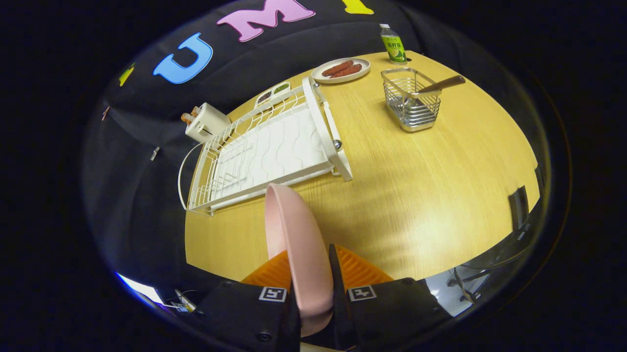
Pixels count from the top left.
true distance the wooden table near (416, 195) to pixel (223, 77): 0.85 metres
